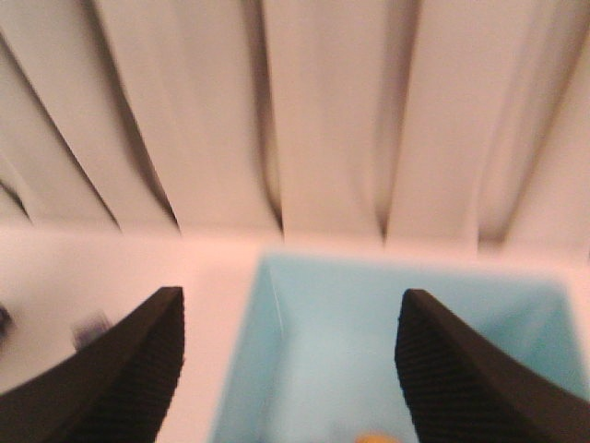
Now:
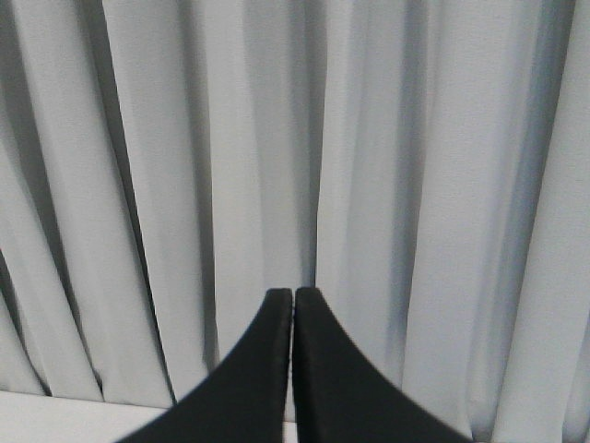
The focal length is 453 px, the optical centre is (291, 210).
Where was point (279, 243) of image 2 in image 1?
out of view
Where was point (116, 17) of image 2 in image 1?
out of view
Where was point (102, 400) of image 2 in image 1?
[26, 219]
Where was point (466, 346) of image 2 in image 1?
[492, 128]
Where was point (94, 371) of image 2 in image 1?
[2, 186]
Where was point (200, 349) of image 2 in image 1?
[122, 152]
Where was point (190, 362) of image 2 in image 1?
[113, 170]
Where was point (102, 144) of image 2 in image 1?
out of view
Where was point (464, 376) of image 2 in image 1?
[480, 170]
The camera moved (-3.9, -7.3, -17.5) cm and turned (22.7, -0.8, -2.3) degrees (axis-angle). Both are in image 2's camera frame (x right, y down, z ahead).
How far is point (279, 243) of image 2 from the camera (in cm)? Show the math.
In image 1: out of view, so can't triangulate
Depth ≈ 53.5 cm
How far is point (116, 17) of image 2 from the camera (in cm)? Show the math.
In image 1: out of view, so can't triangulate
Depth ≈ 44.3 cm
